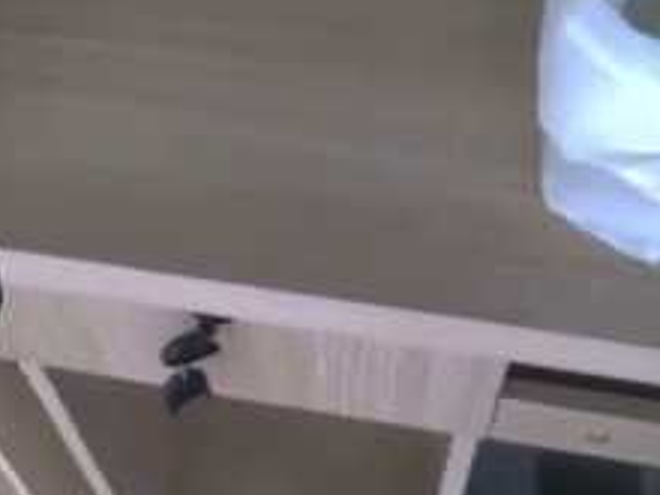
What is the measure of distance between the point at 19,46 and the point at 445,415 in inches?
10.84

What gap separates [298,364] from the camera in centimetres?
46.9

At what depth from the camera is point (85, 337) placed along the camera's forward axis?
483 millimetres

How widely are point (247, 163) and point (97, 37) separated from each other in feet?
0.361

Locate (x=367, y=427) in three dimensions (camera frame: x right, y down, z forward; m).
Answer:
(0.036, 0.176, 0.947)

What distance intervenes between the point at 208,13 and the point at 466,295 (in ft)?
0.652

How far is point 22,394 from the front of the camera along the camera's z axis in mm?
631

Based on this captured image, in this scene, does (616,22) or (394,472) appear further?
(394,472)

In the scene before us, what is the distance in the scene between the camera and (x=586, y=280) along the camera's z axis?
39.8 centimetres

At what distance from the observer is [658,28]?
47.2 cm

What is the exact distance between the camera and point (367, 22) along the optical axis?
0.482 meters

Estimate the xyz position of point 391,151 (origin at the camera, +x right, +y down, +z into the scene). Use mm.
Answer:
(27, -41, 435)

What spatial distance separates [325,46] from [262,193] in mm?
92

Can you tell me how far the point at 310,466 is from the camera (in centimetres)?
93.2

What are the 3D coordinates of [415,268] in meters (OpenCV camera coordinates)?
(0.034, 0.009, 0.399)

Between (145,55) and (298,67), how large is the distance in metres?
0.073

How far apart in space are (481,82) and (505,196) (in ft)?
0.218

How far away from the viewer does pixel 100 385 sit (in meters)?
0.688

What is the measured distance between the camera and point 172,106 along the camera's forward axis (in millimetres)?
450
